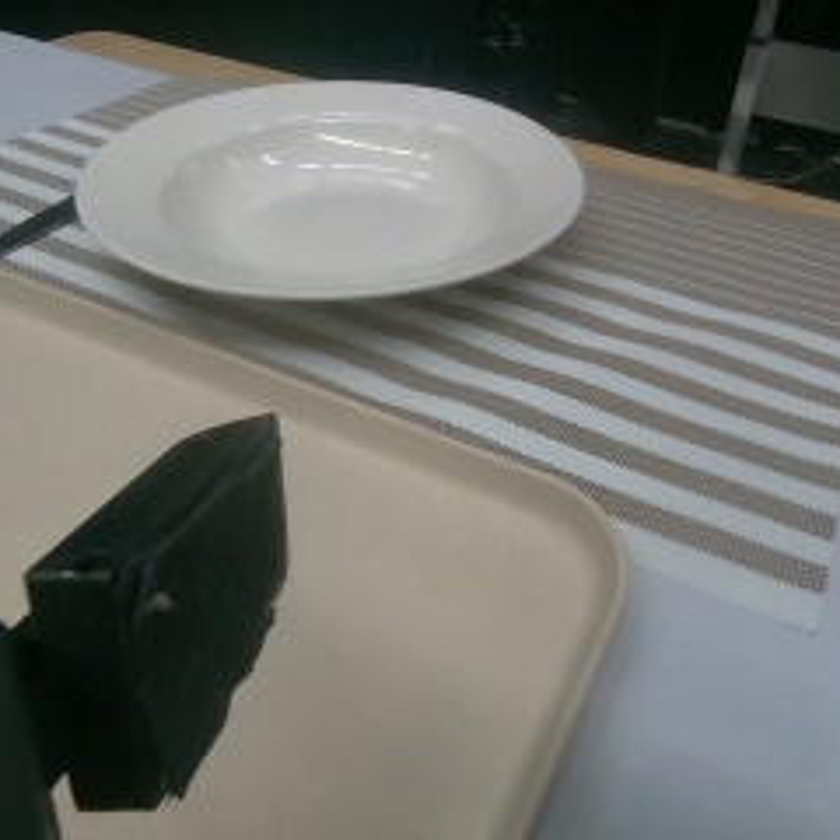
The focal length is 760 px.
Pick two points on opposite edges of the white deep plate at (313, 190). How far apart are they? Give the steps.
True size ≈ 20.6 cm
Opposite edges: (78, 192), (582, 192)
Size in pixels = 582 − 78 = 504 px
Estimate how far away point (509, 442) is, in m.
0.258
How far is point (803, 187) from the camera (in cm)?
184.6
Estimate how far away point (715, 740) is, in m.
0.185
